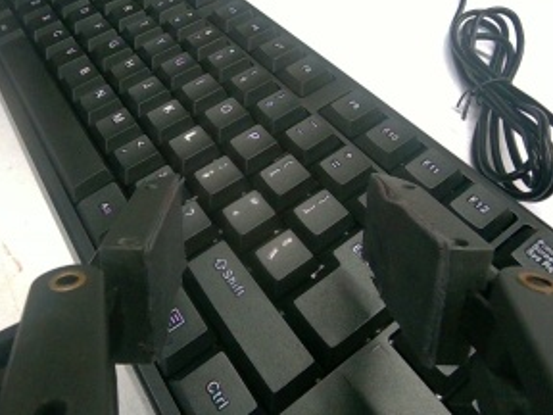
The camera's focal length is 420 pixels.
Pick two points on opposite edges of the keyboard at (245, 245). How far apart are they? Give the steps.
Actual span ≈ 13.3 cm
Edge pixels: (142, 383), (364, 88)
Span in pixels = √((364 - 142)² + (383 - 88)²) = 369 px
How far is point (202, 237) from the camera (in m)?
0.14
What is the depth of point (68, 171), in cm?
15.8
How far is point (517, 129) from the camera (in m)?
0.16
